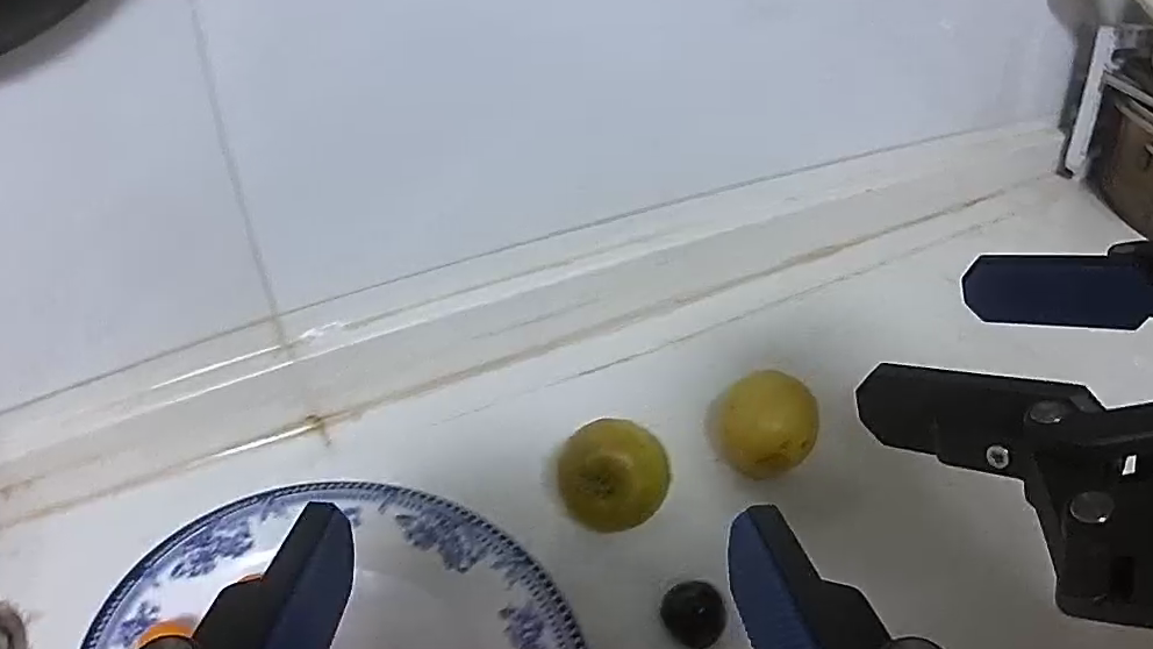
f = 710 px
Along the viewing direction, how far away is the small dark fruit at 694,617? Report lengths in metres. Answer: The camera is 0.249 metres from the small dark fruit at 694,617.
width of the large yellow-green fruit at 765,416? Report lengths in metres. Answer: About 0.049 metres across.
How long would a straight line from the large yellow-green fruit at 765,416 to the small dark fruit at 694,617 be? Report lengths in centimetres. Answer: Straight line: 9.5 centimetres.
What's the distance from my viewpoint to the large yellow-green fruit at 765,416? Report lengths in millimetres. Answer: 300 millimetres.
